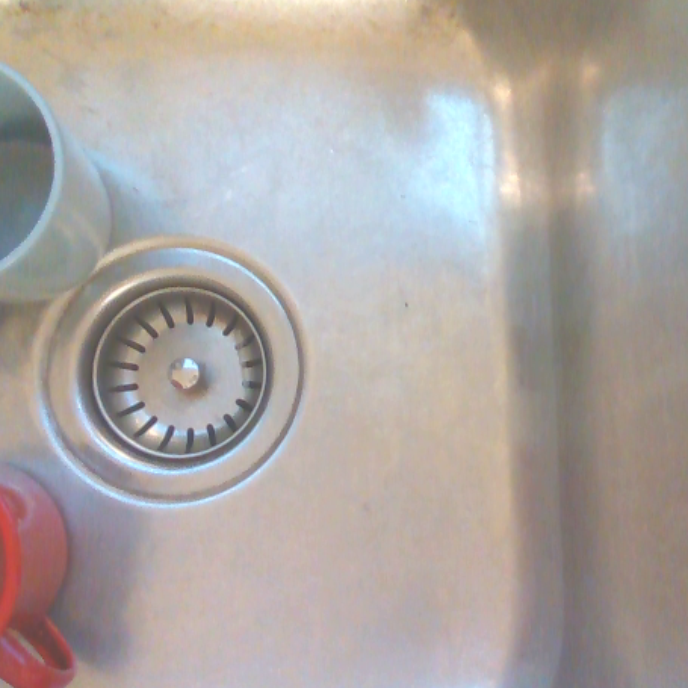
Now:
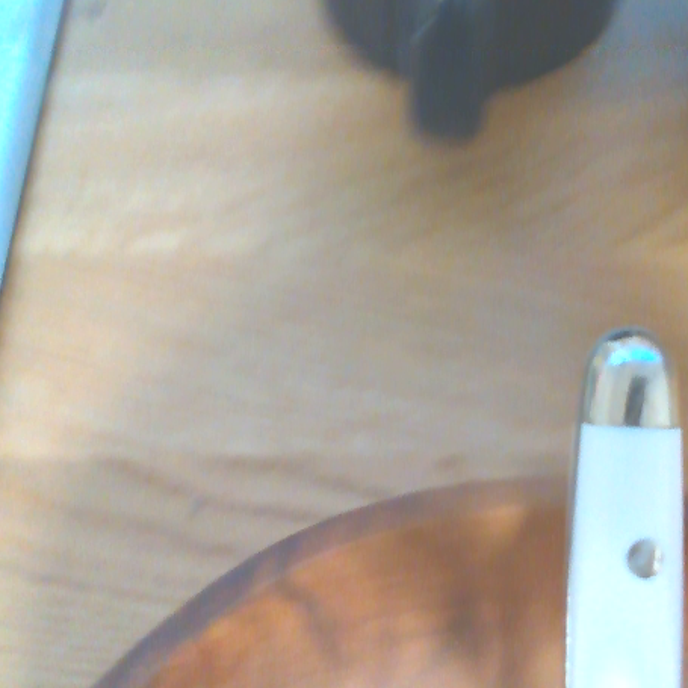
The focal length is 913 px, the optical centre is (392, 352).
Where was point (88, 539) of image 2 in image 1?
out of view
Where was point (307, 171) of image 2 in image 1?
out of view
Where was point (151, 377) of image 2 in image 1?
out of view
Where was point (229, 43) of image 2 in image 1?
out of view
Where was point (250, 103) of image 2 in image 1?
out of view
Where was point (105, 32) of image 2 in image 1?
out of view
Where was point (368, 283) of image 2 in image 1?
out of view
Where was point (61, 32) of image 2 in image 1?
out of view
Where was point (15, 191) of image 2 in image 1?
out of view
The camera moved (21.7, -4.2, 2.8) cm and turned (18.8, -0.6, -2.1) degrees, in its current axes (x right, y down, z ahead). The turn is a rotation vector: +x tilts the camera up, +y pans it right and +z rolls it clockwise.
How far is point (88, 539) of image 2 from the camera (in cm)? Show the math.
Same point in image 1: out of view, so can't triangulate
Depth by eye ≈ 21.1 cm
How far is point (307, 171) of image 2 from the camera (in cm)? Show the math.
Same point in image 1: out of view, so can't triangulate
Depth by eye ≈ 24.5 cm
